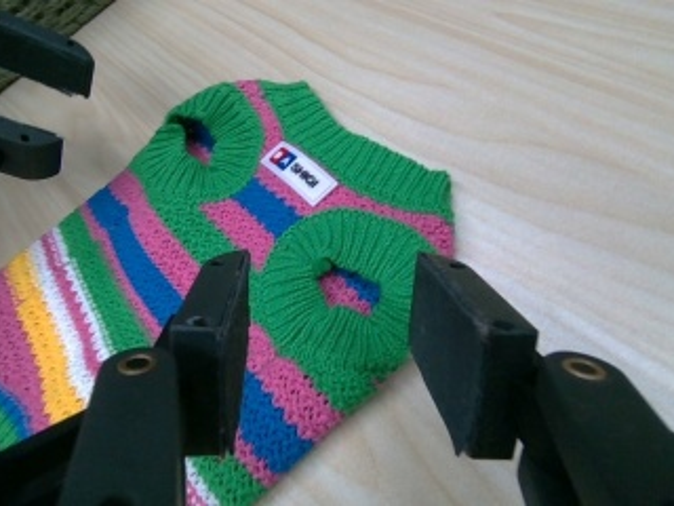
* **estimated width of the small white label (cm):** 1.4
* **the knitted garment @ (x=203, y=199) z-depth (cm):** 19.8
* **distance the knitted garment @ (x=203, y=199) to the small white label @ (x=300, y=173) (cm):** 4.4
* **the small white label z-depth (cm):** 18.6
